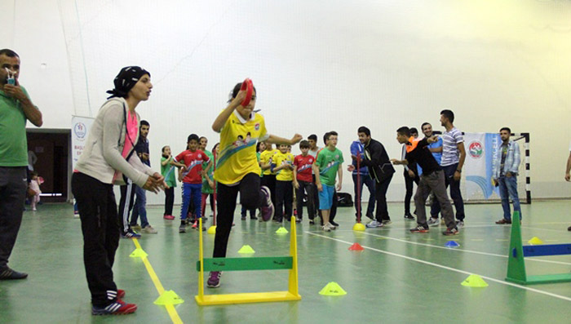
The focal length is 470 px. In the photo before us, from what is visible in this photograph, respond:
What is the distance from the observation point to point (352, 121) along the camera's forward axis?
17.6m

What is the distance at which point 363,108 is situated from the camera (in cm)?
1784

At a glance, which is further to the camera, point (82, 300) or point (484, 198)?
point (484, 198)

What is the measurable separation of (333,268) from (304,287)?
96cm

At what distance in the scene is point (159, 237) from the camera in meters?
7.64

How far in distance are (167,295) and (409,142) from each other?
5489mm

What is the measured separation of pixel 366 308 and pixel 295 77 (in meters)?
14.3

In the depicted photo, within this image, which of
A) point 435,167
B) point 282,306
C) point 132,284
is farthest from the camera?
point 435,167

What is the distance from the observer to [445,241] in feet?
23.2

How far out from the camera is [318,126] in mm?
17188

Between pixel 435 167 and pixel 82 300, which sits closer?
pixel 82 300

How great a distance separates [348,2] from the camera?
1780 centimetres

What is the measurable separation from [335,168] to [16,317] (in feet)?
20.5

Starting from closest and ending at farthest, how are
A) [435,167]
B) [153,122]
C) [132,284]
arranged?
[132,284]
[435,167]
[153,122]

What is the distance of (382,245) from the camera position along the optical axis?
6672 millimetres

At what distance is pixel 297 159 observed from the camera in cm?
1056

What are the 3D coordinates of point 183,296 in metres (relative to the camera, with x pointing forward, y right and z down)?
(3.74, -0.81, 1.06)

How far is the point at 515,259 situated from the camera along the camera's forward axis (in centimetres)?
416

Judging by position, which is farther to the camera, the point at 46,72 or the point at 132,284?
the point at 46,72

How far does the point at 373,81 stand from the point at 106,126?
15778 millimetres

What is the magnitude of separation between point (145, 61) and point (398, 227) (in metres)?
10.4

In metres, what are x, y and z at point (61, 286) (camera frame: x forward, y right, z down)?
(4.11, -1.94, 1.08)

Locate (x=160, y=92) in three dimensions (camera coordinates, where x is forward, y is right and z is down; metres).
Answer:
(15.91, -4.20, -2.32)
